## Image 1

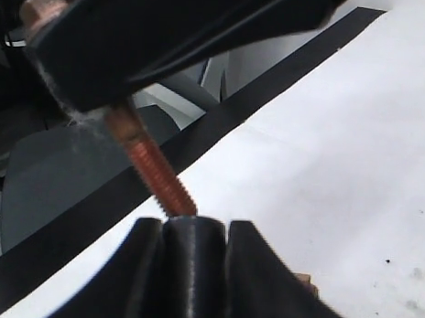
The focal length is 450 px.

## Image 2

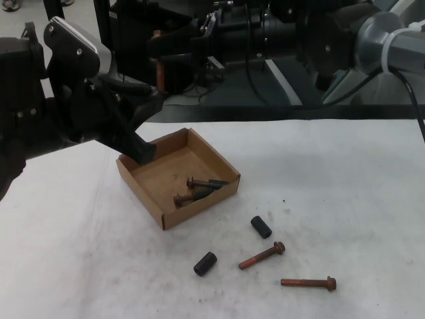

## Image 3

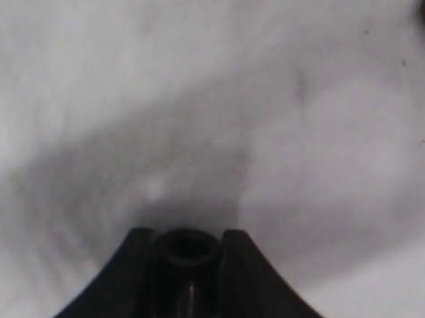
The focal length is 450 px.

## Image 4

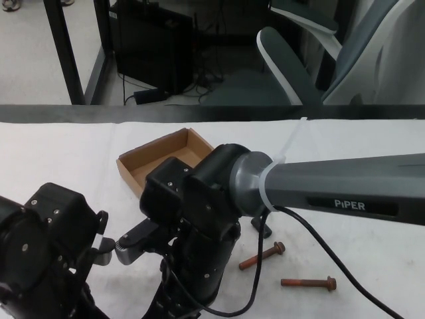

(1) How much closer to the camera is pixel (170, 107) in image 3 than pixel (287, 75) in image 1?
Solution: 19.5 inches.
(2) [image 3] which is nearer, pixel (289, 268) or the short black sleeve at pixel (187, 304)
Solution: The short black sleeve at pixel (187, 304).
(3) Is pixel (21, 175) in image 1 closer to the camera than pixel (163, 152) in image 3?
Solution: Nope.
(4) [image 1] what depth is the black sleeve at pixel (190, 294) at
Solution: 4.2 inches.
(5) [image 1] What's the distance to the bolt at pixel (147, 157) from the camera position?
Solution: 4.8 inches.
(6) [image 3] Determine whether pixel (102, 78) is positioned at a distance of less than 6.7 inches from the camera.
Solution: Yep.
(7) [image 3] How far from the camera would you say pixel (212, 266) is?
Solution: 4.1 inches.
